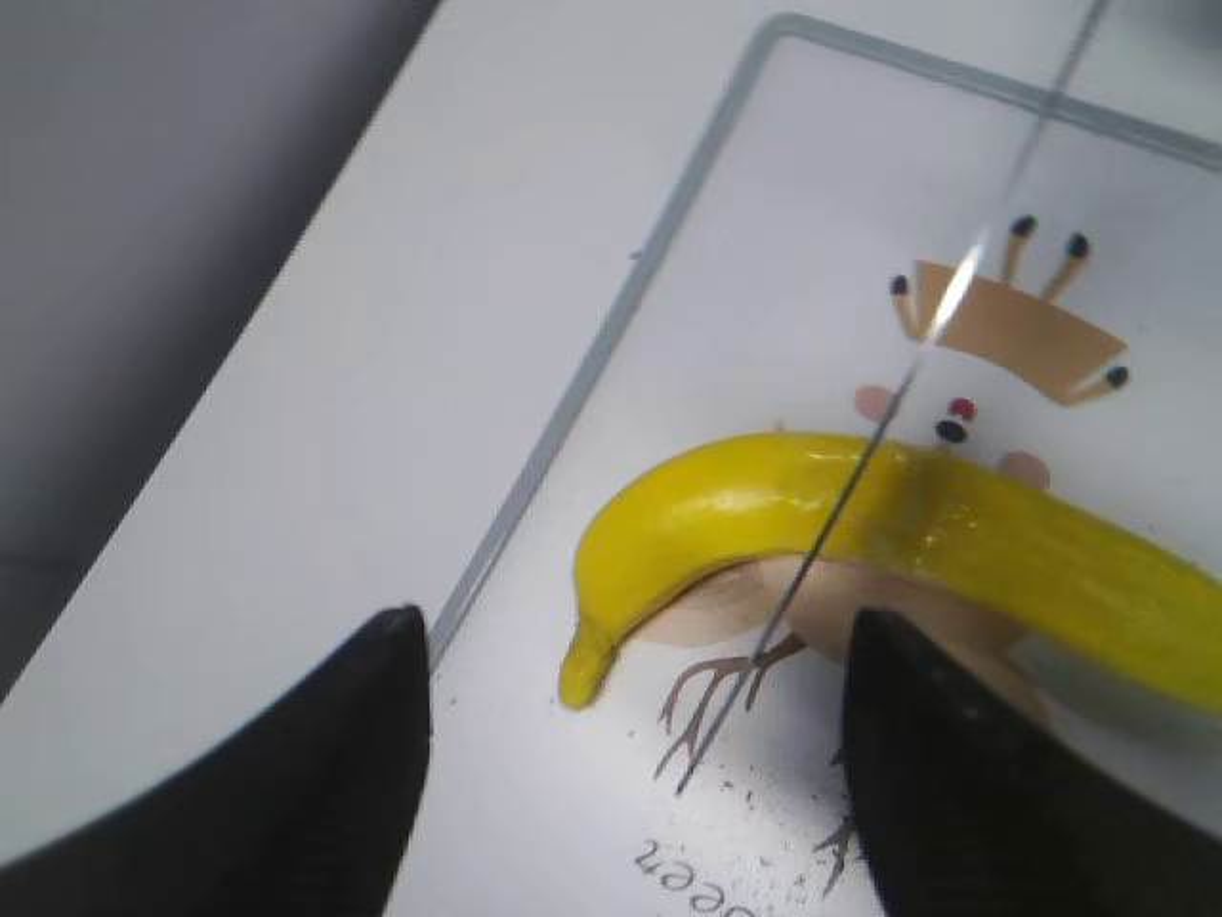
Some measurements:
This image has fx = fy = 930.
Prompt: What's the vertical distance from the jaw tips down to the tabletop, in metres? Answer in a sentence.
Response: I'd estimate 0.155 m.

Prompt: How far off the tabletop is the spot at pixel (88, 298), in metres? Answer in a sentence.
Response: It's 0.018 m up.

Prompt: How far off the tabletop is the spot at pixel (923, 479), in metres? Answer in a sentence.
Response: It's 0.020 m up.

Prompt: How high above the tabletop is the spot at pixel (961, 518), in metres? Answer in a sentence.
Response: It's 0.025 m up.

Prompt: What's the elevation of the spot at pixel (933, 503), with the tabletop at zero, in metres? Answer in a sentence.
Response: It's 0.024 m up.

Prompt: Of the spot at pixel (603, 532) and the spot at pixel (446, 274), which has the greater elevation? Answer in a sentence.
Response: It's the spot at pixel (603, 532).

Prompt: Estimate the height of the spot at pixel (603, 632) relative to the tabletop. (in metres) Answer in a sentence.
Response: It's 0.027 m up.

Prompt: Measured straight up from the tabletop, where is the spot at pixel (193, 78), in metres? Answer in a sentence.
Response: It's 0.023 m up.

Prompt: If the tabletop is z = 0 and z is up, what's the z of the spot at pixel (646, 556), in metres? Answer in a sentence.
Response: Its height is 0.031 m.

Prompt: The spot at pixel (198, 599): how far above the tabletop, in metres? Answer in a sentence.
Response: Its height is 0.000 m.

